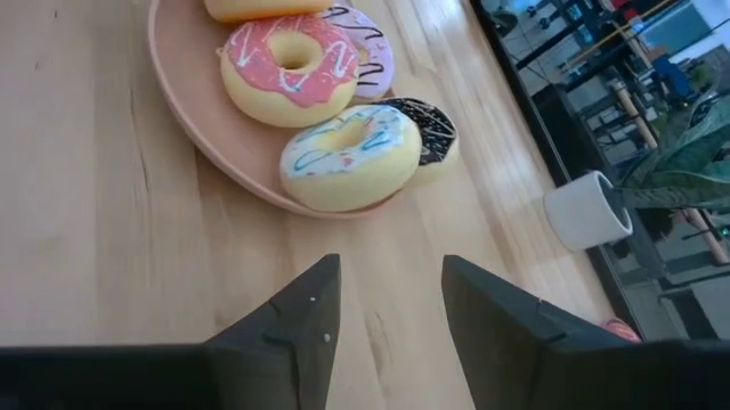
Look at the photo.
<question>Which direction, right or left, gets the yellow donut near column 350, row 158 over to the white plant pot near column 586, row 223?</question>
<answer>Right</answer>
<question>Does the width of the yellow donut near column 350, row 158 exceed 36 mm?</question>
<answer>Yes</answer>
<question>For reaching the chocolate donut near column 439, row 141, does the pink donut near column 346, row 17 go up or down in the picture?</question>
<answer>Down</answer>
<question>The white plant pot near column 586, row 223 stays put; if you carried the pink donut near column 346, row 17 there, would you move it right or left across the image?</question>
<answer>Right</answer>
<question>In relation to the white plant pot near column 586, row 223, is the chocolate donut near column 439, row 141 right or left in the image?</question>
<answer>Left</answer>
